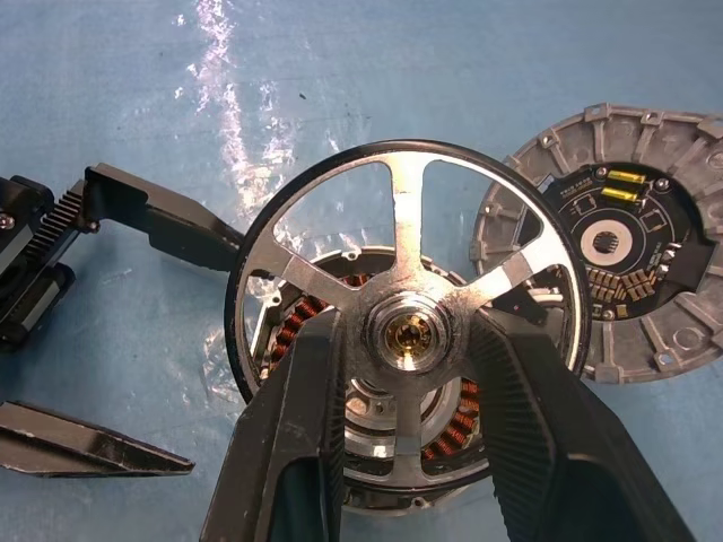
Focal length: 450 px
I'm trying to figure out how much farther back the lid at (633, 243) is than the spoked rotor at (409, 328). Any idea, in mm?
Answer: I'd say 54 mm.
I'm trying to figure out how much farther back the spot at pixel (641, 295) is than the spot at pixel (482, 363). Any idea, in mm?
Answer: I'd say 59 mm.
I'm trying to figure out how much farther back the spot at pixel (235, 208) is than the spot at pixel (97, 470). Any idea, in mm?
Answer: I'd say 88 mm.
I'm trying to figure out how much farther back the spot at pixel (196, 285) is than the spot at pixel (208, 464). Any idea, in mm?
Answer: I'd say 30 mm.
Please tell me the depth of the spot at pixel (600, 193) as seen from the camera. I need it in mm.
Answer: It's 156 mm away.
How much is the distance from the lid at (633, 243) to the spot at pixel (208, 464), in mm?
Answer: The distance is about 172 mm.
